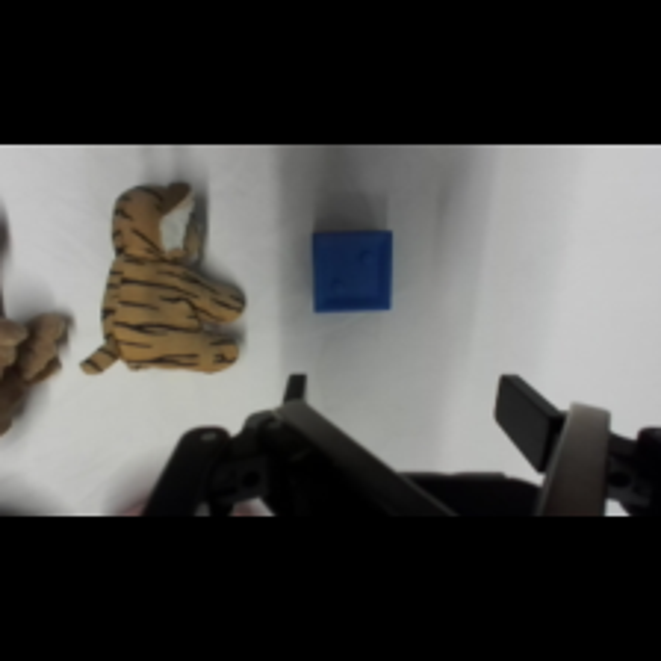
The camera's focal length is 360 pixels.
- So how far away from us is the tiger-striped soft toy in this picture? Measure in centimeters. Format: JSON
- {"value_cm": 23.5}
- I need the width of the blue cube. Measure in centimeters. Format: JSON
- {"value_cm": 5.2}
